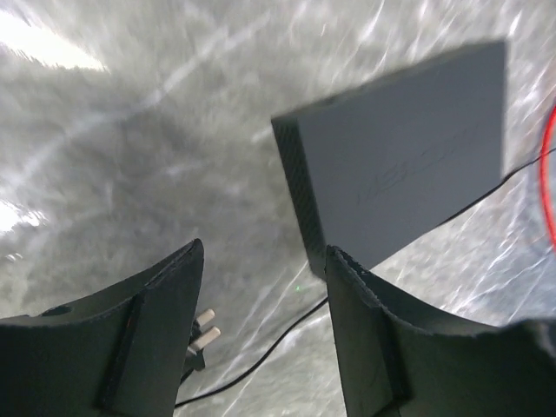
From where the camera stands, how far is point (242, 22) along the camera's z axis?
0.151m

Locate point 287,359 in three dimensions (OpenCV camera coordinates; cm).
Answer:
(0.7, 9.8, 22.4)

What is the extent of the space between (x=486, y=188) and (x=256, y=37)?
7.52 inches

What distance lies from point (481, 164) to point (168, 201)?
205 mm

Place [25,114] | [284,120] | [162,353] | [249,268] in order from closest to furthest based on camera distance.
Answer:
[162,353] < [25,114] < [284,120] < [249,268]

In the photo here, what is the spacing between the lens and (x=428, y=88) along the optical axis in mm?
184

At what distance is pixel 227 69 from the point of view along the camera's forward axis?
15.3 centimetres

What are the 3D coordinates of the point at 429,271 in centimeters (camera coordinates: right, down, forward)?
(12.5, 5.0, 27.6)

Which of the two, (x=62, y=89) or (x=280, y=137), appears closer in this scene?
(x=62, y=89)

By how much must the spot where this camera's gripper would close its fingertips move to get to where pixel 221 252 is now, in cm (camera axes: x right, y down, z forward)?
(-2.3, 0.4, 2.8)

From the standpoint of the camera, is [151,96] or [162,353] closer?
[162,353]

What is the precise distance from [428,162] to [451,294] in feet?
0.527

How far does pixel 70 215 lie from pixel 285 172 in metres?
0.102

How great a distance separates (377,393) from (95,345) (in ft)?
0.195

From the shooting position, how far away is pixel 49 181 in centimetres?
13.2

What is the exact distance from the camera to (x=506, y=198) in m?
0.305

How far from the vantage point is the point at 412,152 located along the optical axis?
0.191 metres

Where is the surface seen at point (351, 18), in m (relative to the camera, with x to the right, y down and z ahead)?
(0.039, -0.101, 0.177)

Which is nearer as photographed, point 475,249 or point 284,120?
point 284,120

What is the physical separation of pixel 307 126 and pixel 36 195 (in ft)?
0.374

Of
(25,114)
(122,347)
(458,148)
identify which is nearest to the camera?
(122,347)

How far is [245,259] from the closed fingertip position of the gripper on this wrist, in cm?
3.9

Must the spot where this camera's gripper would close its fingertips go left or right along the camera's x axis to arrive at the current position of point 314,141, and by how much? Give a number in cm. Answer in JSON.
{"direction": "right", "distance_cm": 2.3}

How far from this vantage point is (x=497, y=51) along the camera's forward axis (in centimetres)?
20.4

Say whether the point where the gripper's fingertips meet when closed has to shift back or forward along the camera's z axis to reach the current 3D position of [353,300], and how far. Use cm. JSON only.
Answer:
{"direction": "back", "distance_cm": 5.1}

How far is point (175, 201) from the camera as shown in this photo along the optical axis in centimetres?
15.8

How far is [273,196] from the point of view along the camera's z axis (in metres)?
0.184
